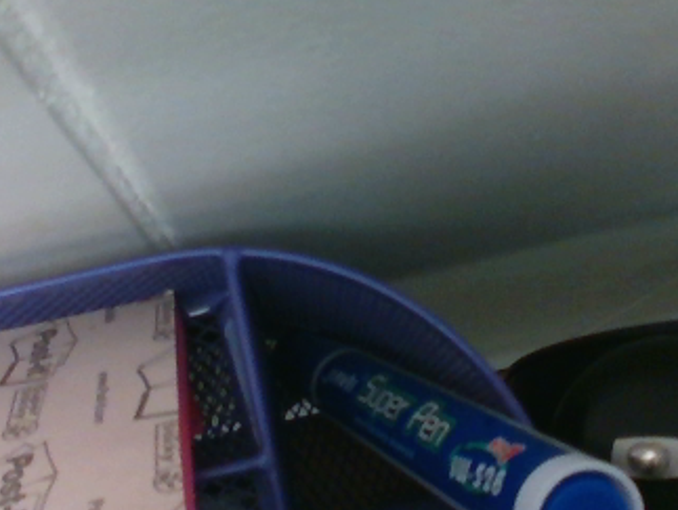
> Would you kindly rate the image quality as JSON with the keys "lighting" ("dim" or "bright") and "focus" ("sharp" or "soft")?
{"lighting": "dim", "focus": "soft"}
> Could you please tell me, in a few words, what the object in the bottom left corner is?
A Post-it note pad
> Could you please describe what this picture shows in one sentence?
A blue mesh desk organizer holds a blue marker and a pad of sticky notes in front of a pale, greyish surface, with a dark object off to the right.
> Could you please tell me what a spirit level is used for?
A spirit level is used to check whether a surface is perfectly horizontal or vertical.
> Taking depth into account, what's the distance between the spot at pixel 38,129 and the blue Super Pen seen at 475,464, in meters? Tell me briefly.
approx 0.087 meters
